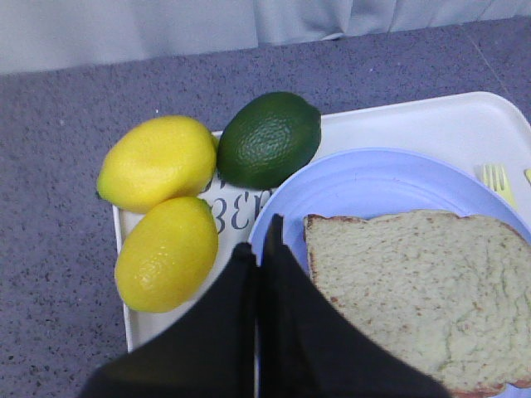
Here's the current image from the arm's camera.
What does the lime measure across?
6.1 centimeters
Let me check the distance from the plate at [365, 183] to the bread at [431, 290].
10.9 centimeters
For my depth test, please say which of the lime and the bread is the farther object.
The lime
What's the range from the camera to the plate?
33.3 centimeters
